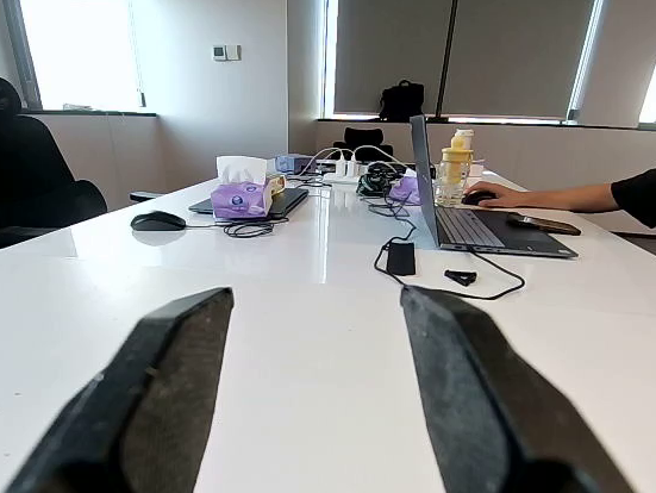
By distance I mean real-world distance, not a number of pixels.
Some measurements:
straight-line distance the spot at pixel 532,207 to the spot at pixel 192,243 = 0.810 m
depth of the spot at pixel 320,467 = 0.235 m
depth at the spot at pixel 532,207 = 0.919 m
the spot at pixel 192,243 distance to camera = 0.670 m
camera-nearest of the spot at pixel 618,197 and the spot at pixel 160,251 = the spot at pixel 160,251
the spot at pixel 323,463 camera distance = 0.237 m
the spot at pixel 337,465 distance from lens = 0.237 m
